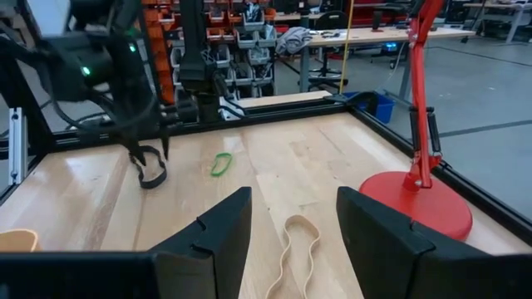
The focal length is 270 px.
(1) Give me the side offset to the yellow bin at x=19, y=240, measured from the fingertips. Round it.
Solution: left by 0.27m
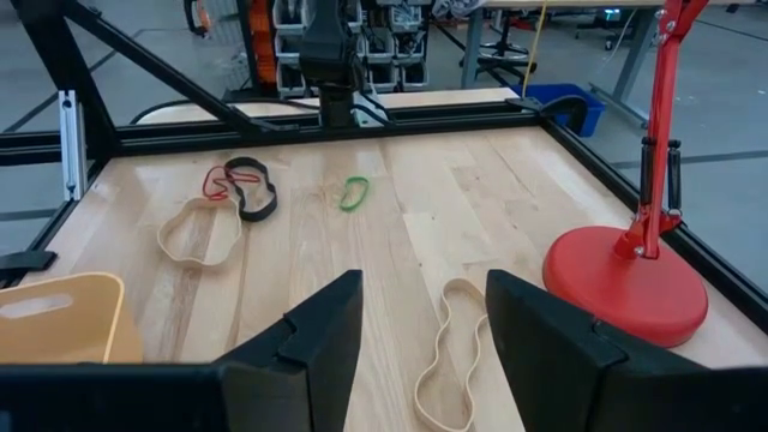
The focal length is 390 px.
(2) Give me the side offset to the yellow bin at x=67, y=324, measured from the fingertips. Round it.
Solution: left by 0.27m
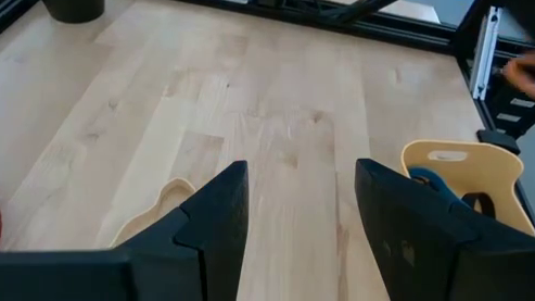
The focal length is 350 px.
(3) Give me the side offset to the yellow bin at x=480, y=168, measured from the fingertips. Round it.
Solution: right by 0.23m
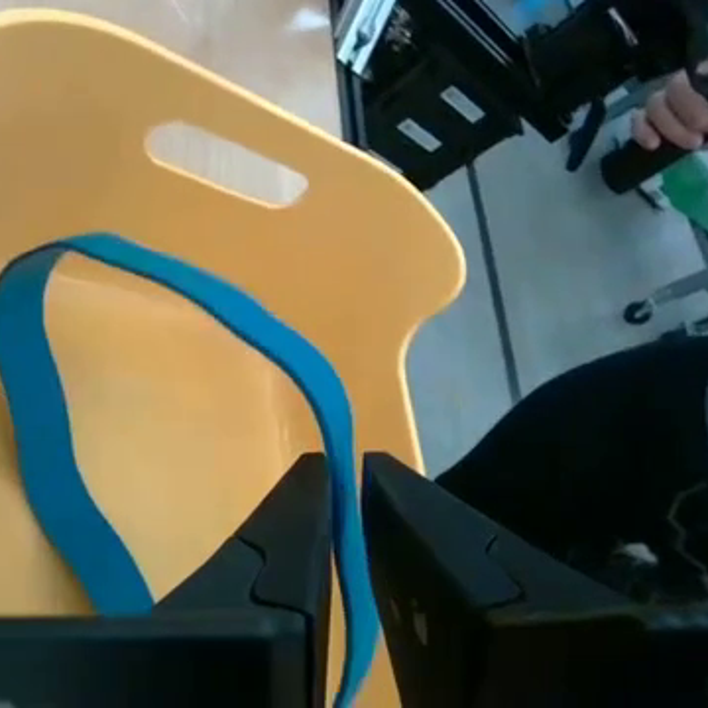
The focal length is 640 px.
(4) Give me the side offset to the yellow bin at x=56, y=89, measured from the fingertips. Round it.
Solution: left by 0.06m
